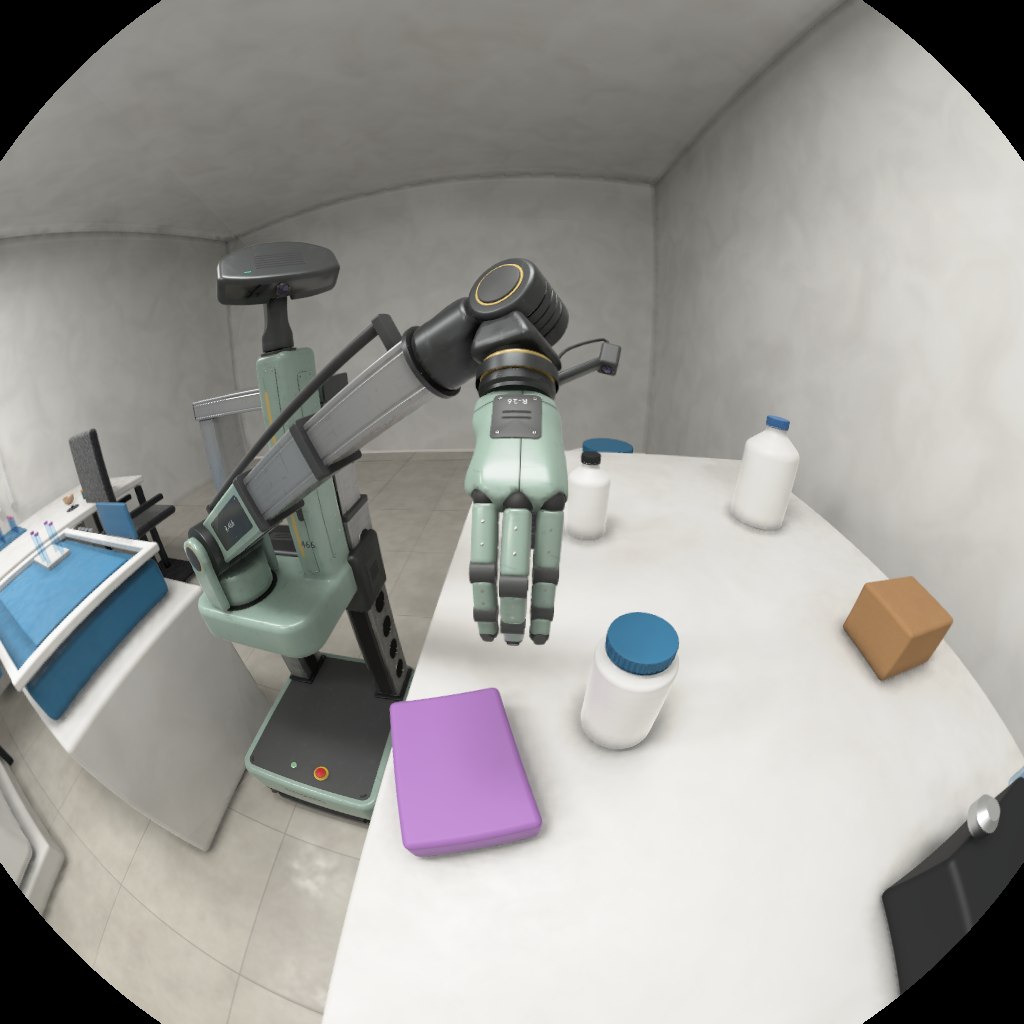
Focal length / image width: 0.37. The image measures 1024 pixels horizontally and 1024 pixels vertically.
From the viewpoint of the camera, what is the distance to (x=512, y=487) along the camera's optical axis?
0.22m

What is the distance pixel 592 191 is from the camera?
9.422ft

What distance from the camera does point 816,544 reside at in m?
0.90

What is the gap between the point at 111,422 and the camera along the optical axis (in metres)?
2.07

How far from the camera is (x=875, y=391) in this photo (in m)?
0.89

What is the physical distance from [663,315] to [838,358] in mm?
2554

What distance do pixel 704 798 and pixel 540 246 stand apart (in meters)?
4.27

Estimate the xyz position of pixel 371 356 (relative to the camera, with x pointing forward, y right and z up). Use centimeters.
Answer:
(384.6, -161.8, 179.0)

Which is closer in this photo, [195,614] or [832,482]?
[195,614]

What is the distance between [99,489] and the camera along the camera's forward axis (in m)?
1.22

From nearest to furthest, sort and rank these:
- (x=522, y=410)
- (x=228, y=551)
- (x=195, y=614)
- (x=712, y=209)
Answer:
(x=522, y=410) < (x=228, y=551) < (x=195, y=614) < (x=712, y=209)

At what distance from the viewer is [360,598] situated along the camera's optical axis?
0.83 metres

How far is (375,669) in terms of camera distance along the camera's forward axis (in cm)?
101.4

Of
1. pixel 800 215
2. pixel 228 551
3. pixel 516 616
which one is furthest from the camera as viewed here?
pixel 800 215

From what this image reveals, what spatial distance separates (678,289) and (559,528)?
357.9 cm

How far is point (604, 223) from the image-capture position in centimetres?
304.2

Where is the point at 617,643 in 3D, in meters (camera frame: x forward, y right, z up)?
(0.397, 0.120, -0.150)

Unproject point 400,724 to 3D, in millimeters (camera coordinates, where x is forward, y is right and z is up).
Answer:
(428, -148, -283)

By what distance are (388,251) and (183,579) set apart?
3.75 metres

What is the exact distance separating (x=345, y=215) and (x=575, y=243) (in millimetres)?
2651

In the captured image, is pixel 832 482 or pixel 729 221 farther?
pixel 729 221

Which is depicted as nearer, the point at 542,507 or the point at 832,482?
the point at 542,507

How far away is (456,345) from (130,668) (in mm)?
1149
